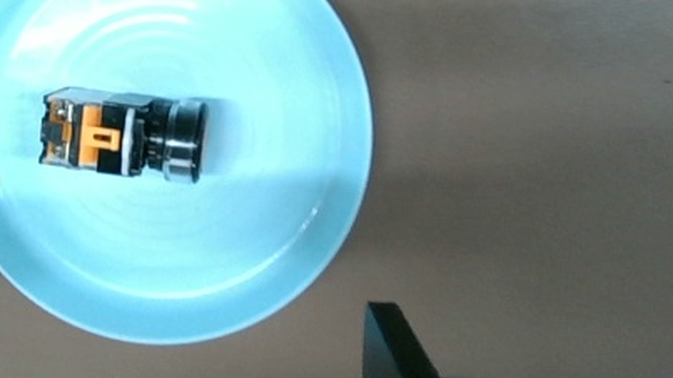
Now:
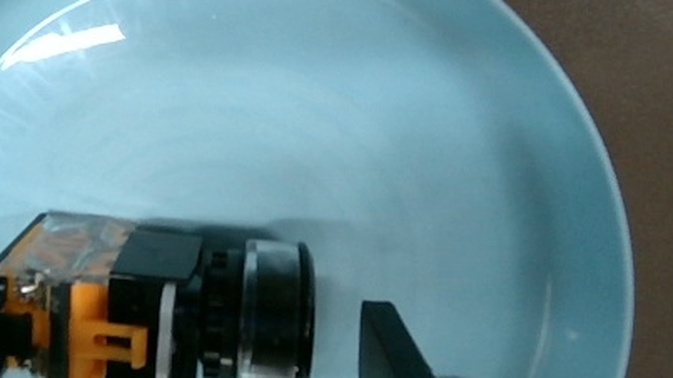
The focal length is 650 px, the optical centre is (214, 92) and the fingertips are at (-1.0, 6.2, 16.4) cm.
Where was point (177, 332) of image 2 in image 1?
[134, 132]
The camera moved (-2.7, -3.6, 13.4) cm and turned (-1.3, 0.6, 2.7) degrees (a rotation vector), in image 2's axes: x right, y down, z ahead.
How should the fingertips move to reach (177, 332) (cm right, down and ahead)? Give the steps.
Same point in image 1: (134, 132)
Lens distortion: small
Without the rotation = (134, 132) rotated by (1.3, -0.6, -2.7) degrees = (129, 121)
Parallax in y = 121 - 332 = -211 px
Pixels from centre = 121 - 92 = 29 px
Depth = (focal length * move down - pixels from centre * move ahead) / parallax = (650 * (-3.6) - 29 * 13.4) / (-211) = (-2340 - 388.6) / (-211) = -2728.6 / (-211) = 12.9 cm
Right of the camera = (x - centre x) * depth / focal length = (177 - 214) * 12.9 / 650 = -0.7 cm
Down from the camera = (y - centre y) * depth / focal length = (332 - 92) * 12.9 / 650 = 4.8 cm
Offset = (right, down, depth) - fingertips = (-0.7, 4.8, 12.9) - (-1.0, 6.2, 16.4) = (0.3, -1.4, -3.5) cm
Between the fingers? maybe
